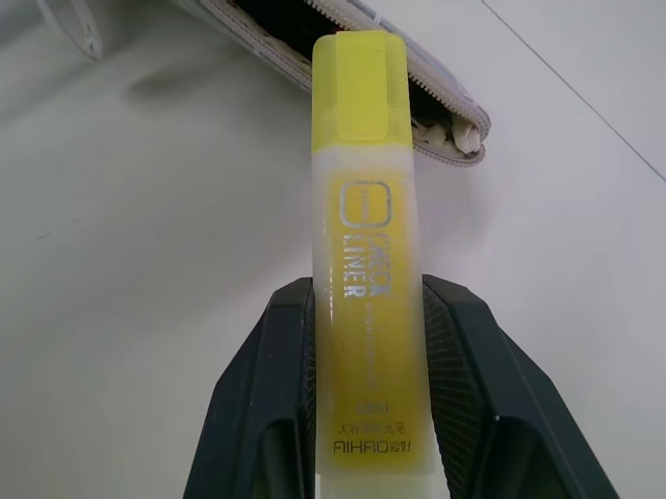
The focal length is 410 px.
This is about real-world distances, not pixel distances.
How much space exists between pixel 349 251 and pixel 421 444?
4.1cm

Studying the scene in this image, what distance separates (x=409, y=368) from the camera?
8.1 cm

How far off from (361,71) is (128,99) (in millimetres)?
131

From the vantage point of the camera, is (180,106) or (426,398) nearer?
(426,398)

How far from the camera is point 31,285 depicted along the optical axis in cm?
15.1

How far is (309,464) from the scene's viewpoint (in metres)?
0.065

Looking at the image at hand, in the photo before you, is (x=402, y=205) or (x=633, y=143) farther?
(x=633, y=143)

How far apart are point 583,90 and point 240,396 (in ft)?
0.975

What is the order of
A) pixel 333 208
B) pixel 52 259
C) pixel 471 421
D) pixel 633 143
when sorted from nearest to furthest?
pixel 471 421 → pixel 333 208 → pixel 52 259 → pixel 633 143

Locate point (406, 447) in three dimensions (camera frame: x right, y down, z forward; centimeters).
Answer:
(1.5, 3.9, 7.9)

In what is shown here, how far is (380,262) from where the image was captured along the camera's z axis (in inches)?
3.38

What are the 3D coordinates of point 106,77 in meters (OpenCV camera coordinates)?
(-0.099, -0.077, 0.182)

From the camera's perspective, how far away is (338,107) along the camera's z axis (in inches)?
3.77

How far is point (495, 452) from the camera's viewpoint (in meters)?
0.060

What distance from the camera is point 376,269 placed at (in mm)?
85

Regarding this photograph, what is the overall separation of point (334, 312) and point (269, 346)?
2.0 centimetres

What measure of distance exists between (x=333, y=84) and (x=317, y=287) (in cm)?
4.9

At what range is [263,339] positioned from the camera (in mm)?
69

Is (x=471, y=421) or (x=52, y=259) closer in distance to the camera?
(x=471, y=421)

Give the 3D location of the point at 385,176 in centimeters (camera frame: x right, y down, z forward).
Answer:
(1.3, -1.6, 9.1)

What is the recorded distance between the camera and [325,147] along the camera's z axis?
0.094 metres

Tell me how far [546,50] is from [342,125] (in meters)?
0.247

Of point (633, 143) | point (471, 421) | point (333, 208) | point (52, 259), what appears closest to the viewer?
point (471, 421)
